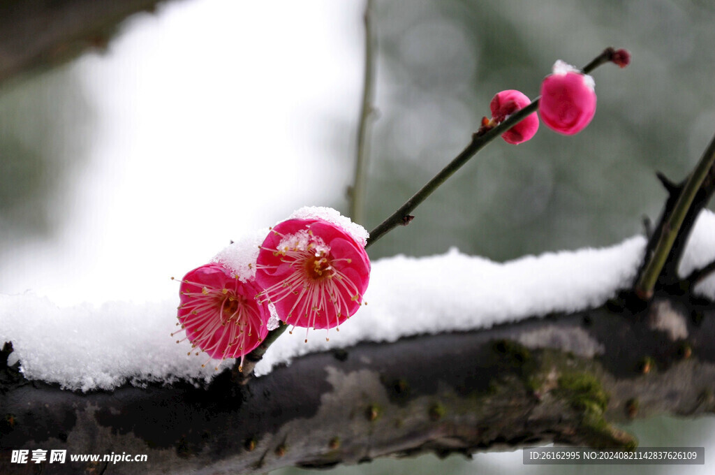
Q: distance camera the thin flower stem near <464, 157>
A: About 18 cm.
